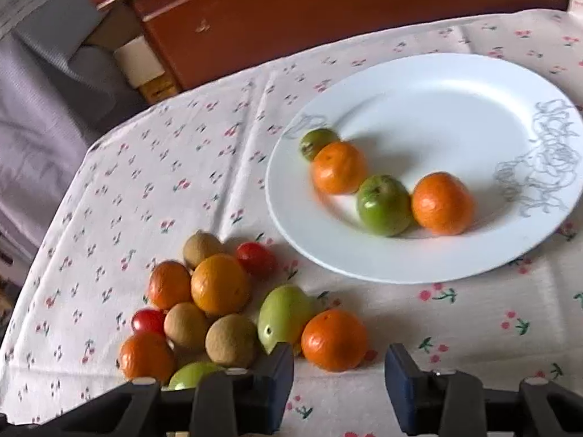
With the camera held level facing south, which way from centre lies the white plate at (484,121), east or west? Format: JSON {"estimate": "west"}
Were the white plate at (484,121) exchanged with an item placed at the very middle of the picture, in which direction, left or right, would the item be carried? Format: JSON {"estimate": "right"}
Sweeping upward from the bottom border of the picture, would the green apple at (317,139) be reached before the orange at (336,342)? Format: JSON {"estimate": "no"}
